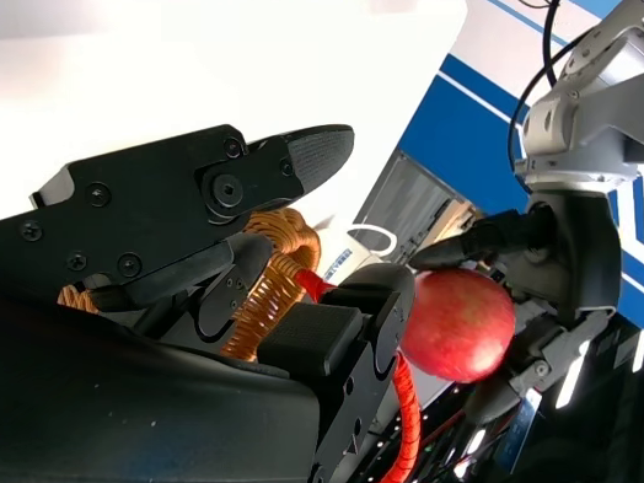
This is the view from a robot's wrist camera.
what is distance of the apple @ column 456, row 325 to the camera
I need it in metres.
About 0.306 metres.
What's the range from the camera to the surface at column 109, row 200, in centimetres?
About 7.7 centimetres.
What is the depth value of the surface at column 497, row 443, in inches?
About 172.4 inches.
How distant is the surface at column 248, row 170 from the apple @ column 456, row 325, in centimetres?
About 24.4 centimetres.
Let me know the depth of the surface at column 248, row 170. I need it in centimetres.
About 9.3 centimetres.
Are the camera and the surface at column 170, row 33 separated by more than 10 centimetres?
Yes.
